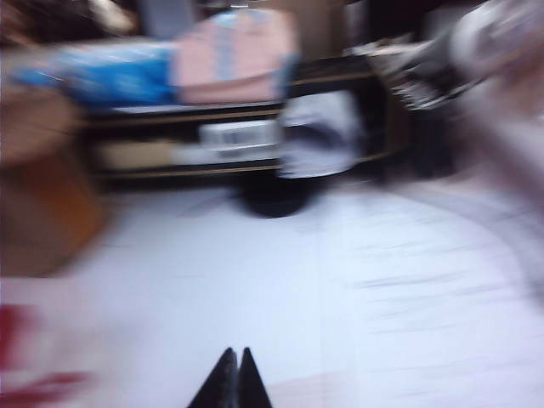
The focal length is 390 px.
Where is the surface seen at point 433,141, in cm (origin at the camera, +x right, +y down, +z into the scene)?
(18.0, -7.0, 44.4)

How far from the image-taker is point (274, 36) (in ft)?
1.510

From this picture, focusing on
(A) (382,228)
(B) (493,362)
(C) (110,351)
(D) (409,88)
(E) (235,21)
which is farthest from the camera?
(D) (409,88)

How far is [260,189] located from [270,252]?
0.333 feet

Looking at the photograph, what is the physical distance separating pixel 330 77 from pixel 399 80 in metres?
0.171

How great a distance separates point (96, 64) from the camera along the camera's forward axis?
1.453ft

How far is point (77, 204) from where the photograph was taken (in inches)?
15.55

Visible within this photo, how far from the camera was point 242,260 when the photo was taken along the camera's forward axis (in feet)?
1.224

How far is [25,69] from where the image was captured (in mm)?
467

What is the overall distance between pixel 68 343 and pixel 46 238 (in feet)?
0.355

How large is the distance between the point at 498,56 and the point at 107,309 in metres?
0.498

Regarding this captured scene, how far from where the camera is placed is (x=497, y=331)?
27.1cm

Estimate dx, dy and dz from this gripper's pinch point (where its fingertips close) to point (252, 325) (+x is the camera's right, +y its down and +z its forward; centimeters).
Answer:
(-1.0, 5.8, 20.6)

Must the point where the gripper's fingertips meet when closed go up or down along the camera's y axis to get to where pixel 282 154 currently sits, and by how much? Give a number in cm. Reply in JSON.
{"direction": "up", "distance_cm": 9.0}

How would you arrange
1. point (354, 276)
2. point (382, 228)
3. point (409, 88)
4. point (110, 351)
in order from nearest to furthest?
point (110, 351), point (354, 276), point (382, 228), point (409, 88)

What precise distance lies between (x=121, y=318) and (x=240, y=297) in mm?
102

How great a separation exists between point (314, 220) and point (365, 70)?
0.725 ft

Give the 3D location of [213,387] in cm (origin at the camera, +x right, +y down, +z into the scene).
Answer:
(-1.3, 3.8, 8.0)

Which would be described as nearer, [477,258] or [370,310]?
[370,310]

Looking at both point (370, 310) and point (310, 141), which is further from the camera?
point (310, 141)

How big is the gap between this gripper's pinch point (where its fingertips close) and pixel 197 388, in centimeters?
19.2

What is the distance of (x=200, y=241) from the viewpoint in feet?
1.341

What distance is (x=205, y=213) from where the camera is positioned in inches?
17.99

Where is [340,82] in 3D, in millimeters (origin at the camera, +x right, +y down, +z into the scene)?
(80, -152, 488)

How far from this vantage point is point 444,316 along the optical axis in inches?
11.30

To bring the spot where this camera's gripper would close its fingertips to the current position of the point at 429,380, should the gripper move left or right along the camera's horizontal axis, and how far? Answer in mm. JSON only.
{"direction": "right", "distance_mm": 105}

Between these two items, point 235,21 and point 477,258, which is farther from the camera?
point 235,21
